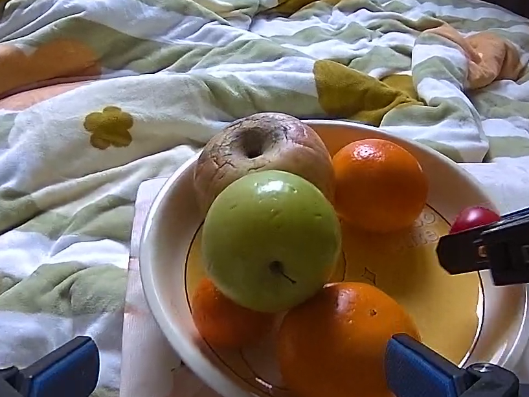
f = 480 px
Is the strip of image to the left of the bowl located at (469, 318) narrower than the strip to its right?
Answer: no
Scanning this photo from top to bottom, which of the green apple located at (271, 236) or the brownish apple located at (264, 140) do you reach last?
Answer: the green apple
